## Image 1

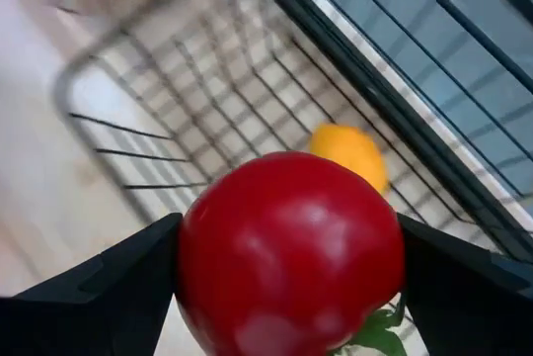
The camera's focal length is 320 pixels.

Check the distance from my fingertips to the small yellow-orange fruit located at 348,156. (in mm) ~153 millimetres
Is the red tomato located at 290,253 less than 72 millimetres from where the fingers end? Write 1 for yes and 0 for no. 1
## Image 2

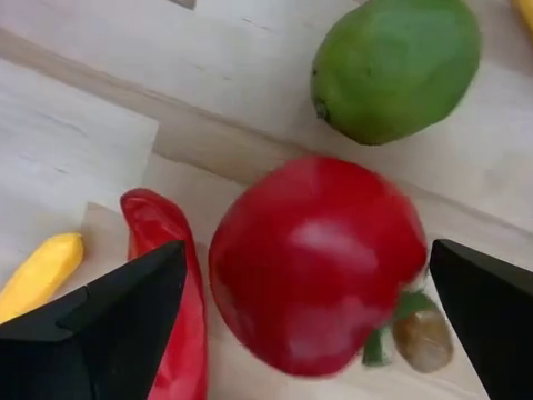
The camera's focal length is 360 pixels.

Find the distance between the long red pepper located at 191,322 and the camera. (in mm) ~136 millimetres
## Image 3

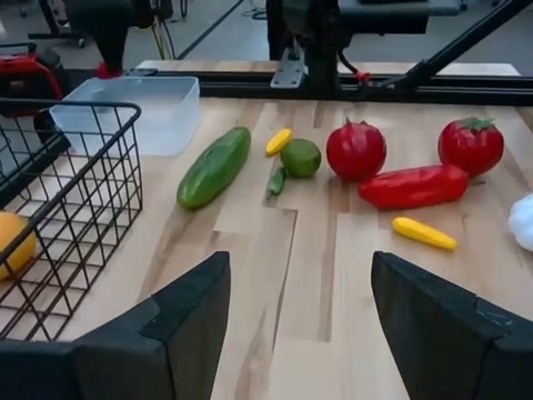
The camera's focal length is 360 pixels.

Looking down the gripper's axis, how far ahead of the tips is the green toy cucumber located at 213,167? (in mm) ~317 millimetres
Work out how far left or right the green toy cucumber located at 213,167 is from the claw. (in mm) 77 millimetres left
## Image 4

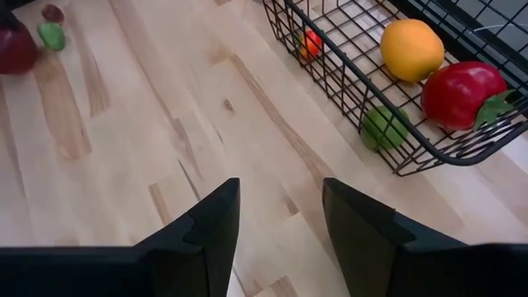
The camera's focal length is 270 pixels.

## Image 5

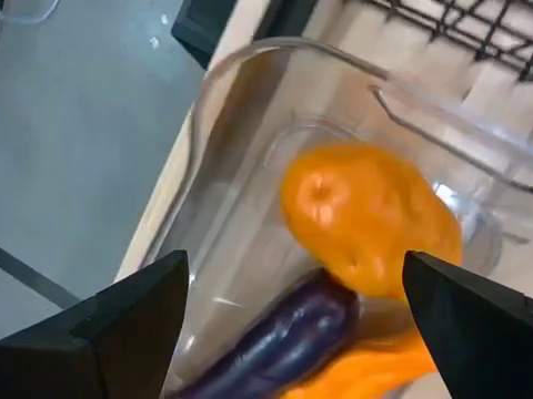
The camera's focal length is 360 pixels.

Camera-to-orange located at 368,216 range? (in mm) ~157 millimetres
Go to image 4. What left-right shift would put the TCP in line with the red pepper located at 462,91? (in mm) 177 millimetres right
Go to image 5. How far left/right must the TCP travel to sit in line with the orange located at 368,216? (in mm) 35 millimetres right
